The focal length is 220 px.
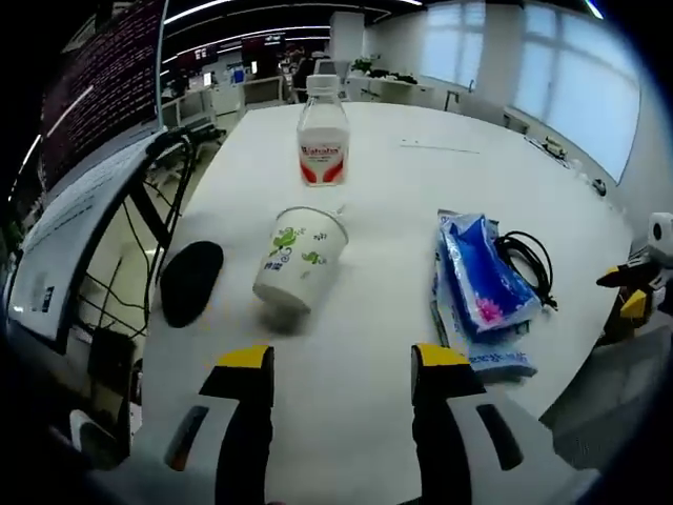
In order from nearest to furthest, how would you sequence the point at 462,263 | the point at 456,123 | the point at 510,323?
the point at 510,323, the point at 462,263, the point at 456,123

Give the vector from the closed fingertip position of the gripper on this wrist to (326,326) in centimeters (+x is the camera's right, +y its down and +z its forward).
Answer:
(-1.2, 1.6, 6.2)

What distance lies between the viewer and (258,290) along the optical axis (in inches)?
6.56

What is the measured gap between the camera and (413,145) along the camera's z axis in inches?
19.32

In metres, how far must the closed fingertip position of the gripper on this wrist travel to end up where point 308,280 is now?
0.055

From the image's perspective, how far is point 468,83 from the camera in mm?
2200

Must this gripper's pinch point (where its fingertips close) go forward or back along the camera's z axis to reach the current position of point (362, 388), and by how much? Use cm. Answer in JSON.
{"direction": "forward", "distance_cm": 2.5}

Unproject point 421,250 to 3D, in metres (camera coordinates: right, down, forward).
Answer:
(0.092, 0.000, 0.251)

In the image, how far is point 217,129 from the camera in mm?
2269

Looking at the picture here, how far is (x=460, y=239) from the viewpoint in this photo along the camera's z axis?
0.759 ft

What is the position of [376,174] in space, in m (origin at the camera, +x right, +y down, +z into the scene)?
(0.060, -0.134, 0.372)

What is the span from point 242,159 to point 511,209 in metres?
0.560

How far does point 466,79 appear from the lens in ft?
7.213

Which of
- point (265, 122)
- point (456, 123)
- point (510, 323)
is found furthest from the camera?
point (456, 123)

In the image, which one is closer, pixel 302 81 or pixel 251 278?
pixel 251 278

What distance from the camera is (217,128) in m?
2.267

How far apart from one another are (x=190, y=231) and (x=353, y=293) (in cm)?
24.0

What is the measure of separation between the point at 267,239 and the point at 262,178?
0.159 meters

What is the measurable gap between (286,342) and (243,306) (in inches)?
2.24

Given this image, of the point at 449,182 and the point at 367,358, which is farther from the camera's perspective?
the point at 449,182

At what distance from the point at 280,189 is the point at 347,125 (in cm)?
17.0

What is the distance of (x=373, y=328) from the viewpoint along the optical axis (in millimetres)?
186

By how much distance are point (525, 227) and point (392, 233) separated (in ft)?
0.887

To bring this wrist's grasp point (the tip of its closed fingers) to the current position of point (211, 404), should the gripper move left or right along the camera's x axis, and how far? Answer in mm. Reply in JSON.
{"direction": "left", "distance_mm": 44}

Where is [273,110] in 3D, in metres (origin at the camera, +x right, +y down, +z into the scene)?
(-0.278, -0.562, 0.738)

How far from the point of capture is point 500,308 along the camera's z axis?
16.4 centimetres

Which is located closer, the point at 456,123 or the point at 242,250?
the point at 242,250
